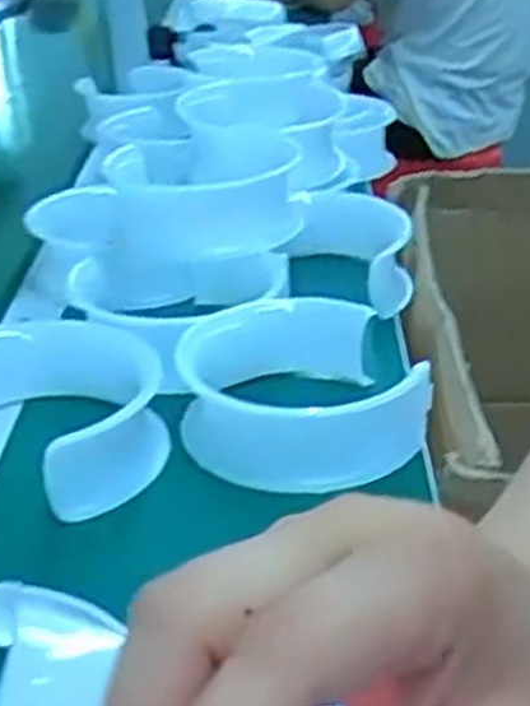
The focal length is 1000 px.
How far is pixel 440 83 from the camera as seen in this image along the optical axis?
6.121ft

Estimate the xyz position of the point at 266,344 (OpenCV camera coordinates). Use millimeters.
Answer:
(1, -4, 654)

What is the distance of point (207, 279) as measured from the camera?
750 millimetres

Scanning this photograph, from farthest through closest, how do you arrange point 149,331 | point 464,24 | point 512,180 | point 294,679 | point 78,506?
point 464,24
point 512,180
point 149,331
point 78,506
point 294,679

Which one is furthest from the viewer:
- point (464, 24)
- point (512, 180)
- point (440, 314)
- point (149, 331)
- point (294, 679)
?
point (464, 24)

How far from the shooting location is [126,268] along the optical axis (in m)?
0.727

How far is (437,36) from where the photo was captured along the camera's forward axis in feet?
5.969

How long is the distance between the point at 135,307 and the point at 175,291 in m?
0.032

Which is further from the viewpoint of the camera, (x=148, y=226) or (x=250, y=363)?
(x=148, y=226)

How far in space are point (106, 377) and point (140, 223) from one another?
0.130 m

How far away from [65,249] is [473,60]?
1259 mm

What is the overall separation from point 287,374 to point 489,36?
1.333 meters

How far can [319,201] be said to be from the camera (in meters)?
0.834

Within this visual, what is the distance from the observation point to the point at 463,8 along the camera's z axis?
5.886ft

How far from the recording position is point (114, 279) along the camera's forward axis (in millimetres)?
731

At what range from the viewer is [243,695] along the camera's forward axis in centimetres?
16.8

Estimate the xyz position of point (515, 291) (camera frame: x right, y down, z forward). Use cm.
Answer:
(23.9, -5.8, 96.4)

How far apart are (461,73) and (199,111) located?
3.514 ft

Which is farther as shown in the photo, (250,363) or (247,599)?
(250,363)

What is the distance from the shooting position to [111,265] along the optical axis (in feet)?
2.377

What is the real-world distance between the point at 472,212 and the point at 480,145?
1131 mm

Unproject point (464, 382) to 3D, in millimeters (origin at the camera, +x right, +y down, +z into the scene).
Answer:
(121, 18, 606)

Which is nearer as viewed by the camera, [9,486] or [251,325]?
[9,486]
